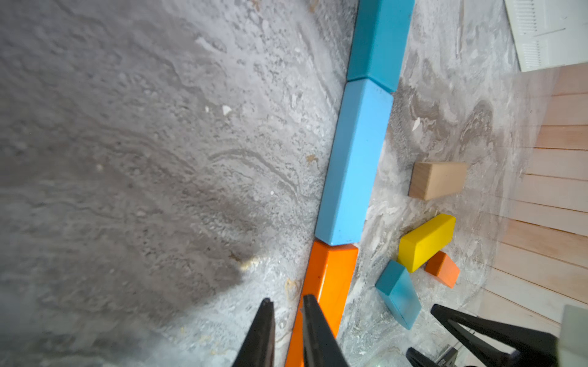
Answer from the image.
The orange block at <442, 266> is located 9 inches from the end effector's fingertips.
Relative to where the gripper currently aims, the tan block at <438, 180> lies 5 inches right and 0 inches up.
Distance from the claw tips to the light blue bar at <366, 105> is estimated at 4 inches.
I need to move sideways to line up with the yellow block at <425, 240>, and the move is 5 inches right.
The yellow block at <425, 240> appears at a camera distance of 8 inches.
The approach-axis offset between the TCP and the tan block at <438, 180> is 4 inches.
